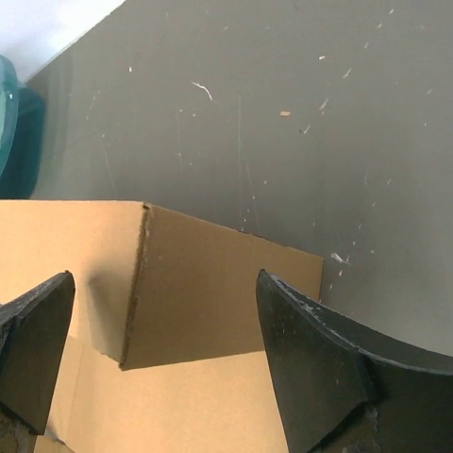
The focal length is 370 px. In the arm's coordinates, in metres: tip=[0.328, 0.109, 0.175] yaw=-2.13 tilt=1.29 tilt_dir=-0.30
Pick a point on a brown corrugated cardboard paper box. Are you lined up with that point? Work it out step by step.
Brown corrugated cardboard paper box: at (165, 277)
Spot straight below the gripper: (165, 279)
Offset right in the picture ≈ 0.001 m
Offset up in the picture ≈ 0.000 m
Picture right, in the arm's axes = (cos(yaw), sin(yaw)) = (cos(-2.13), sin(-2.13)) = (-0.531, -0.848)
Picture up, in the arm's axes = (-sin(yaw), cos(yaw)) = (0.848, -0.531)
Move = offset right * picture right + offset up * picture up = 0.001 * (-0.531, -0.848) + 0.000 * (0.848, -0.531) = (-0.001, -0.001) m
Target = tip + move = (0.328, 0.109) + (-0.001, -0.001) = (0.327, 0.108) m
Length of the move = sqrt((-0.001)^2 + (-0.001)^2) = 0.001 m
Lined up (within 0.02 m)? 0.001 < 0.02, so yes
